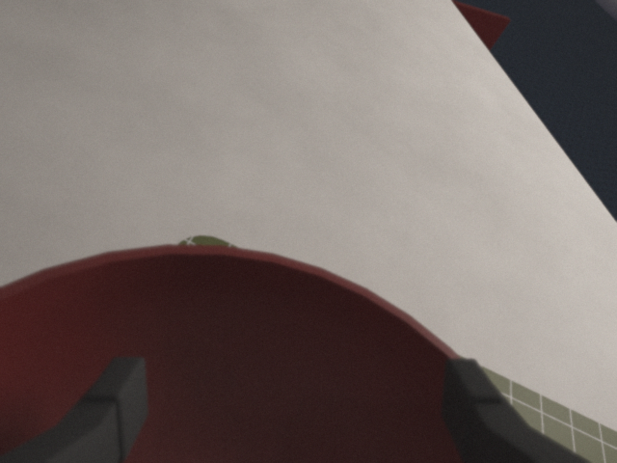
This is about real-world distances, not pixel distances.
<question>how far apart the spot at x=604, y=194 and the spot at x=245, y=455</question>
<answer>2702 millimeters</answer>
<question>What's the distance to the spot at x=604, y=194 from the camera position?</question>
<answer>2429 millimeters</answer>
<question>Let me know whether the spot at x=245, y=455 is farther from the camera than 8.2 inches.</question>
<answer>no</answer>
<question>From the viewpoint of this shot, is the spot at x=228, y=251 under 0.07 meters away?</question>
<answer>no</answer>
